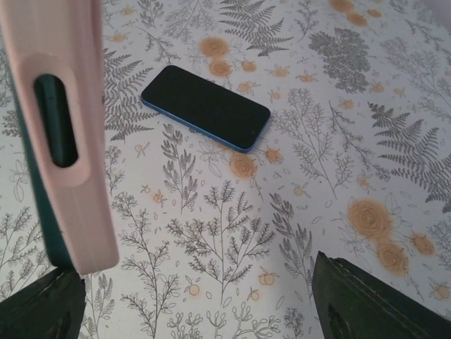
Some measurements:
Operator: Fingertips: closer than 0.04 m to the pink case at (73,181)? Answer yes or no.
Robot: no
